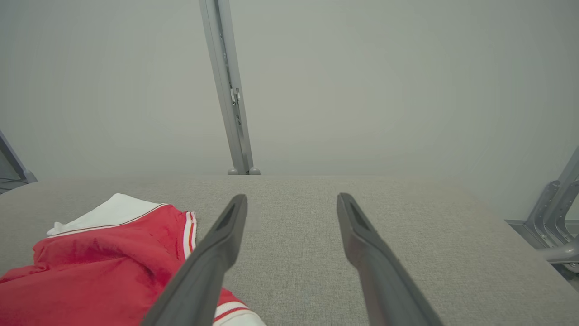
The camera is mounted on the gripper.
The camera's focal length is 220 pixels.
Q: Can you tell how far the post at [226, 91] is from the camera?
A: 661 mm.
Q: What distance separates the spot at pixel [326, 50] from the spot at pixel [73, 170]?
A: 1070 mm.
